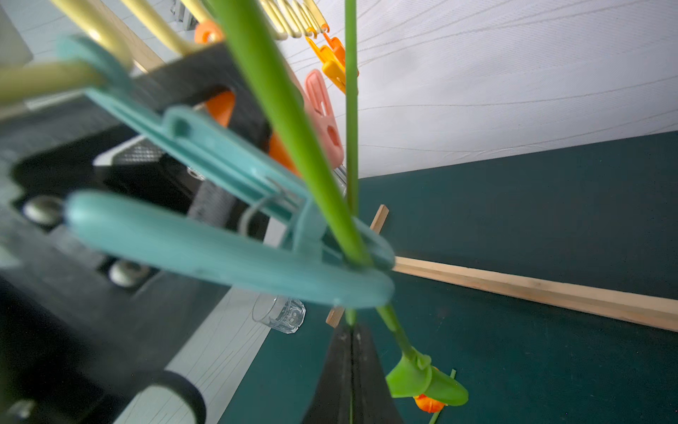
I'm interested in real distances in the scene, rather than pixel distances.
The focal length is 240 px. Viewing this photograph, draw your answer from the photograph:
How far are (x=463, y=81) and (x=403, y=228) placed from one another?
0.935 feet

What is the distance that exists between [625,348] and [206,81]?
1.264 feet

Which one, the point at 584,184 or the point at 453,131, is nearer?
the point at 584,184

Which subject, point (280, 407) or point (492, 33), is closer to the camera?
point (492, 33)

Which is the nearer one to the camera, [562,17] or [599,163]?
[562,17]

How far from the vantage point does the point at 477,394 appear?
27.7cm

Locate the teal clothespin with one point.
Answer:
(220, 249)

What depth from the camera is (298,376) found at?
45.3cm

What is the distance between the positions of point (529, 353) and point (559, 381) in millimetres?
31

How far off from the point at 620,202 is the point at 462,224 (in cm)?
19.6

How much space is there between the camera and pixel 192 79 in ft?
0.206

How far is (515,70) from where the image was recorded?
0.380 m

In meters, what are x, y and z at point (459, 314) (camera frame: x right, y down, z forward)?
(0.162, 0.146, 0.342)

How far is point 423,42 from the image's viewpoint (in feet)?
1.389

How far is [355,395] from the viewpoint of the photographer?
6.4 cm

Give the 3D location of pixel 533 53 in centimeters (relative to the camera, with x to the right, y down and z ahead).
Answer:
(27.6, -21.1, 35.2)

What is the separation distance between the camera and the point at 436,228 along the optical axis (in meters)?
0.467

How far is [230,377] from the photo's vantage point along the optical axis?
0.592 m
